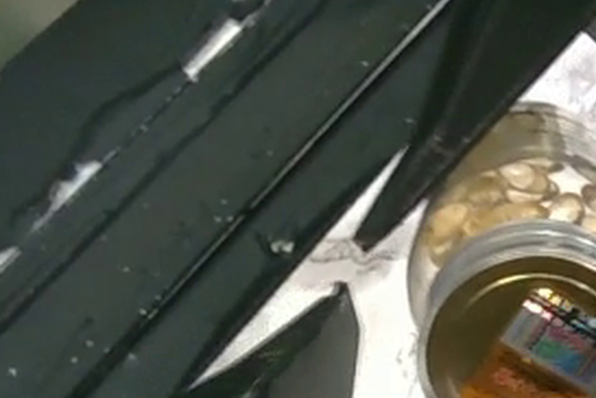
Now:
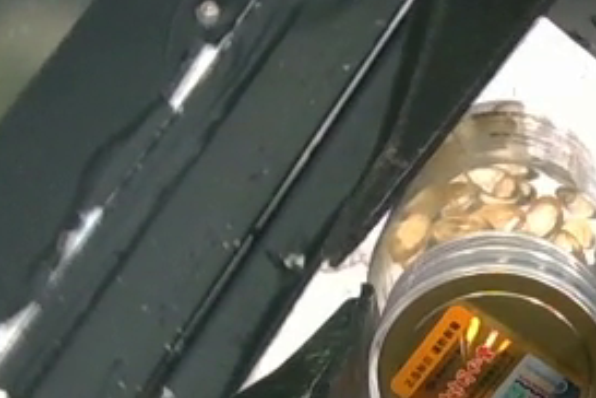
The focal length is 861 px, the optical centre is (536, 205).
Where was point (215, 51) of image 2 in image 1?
[238, 27]
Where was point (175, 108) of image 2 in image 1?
[190, 76]
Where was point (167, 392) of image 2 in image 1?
[132, 358]
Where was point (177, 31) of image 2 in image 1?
[205, 1]
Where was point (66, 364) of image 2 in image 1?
[36, 314]
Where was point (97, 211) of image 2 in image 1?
[94, 165]
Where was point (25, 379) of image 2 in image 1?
out of view
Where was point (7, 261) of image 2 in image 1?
out of view
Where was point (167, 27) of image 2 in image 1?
out of view
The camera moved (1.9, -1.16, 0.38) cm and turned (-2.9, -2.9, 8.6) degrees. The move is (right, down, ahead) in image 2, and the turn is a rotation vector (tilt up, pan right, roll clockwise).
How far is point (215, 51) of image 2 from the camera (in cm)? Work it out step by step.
Same point in image 1: (238, 27)
Lens distortion: small
Corrected for the turn = (238, 27) rotated by (2.9, 2.9, -8.6) degrees = (257, 28)
Shift in x = 257 − 215 = 42 px
Pixels from centre = 257 − 536 = -279 px
Depth = (focal length × move right − pixels from centre × move ahead) ÷ shift = (861 × 1.9 − (-279) × 0.38) ÷ 42 = (1635.9 − (-106.02)) ÷ 42 = 1741.92 ÷ 42 = 41.5 cm
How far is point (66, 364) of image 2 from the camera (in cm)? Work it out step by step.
Same point in image 1: (36, 314)
Lens distortion: too large to triangulate
Depth ≈ 38.5 cm
